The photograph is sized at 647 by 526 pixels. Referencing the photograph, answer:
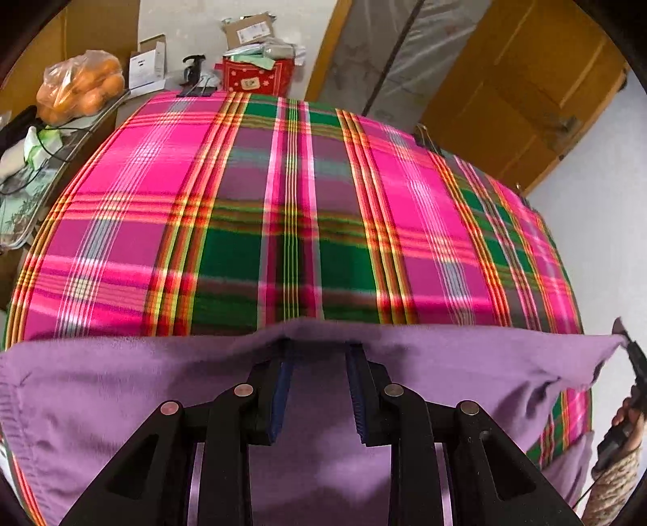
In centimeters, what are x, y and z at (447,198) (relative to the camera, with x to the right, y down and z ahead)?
(14.2, -9.0, 24.7)

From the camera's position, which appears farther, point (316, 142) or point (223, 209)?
point (316, 142)

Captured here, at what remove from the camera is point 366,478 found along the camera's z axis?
0.102 metres

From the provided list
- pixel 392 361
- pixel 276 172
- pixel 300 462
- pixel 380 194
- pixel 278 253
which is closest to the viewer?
pixel 300 462

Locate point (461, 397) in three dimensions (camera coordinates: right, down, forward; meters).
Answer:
(0.094, 0.081, 0.136)

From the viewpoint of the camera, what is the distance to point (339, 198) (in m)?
0.194

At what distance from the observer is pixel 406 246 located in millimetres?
190

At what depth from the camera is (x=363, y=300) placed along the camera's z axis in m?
0.156

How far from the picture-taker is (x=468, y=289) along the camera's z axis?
0.629ft

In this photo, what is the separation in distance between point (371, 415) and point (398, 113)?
6.119 feet

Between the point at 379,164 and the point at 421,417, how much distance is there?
0.236 meters

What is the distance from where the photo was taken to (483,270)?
212mm

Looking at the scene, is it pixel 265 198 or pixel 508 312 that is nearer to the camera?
pixel 265 198

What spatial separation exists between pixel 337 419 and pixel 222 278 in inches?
3.98

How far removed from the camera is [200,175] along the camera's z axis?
168 mm

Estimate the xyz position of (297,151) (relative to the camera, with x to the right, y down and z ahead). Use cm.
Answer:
(-2.3, -11.7, 20.9)

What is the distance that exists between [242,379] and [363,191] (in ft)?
0.569

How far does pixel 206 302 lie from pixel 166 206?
0.267 feet

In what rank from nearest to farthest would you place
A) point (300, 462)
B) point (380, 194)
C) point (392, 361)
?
point (300, 462)
point (392, 361)
point (380, 194)

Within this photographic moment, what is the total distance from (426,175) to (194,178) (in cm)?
24.3

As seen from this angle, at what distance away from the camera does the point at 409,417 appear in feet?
0.210

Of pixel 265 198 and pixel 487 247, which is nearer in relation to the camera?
pixel 265 198

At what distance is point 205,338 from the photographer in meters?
0.108
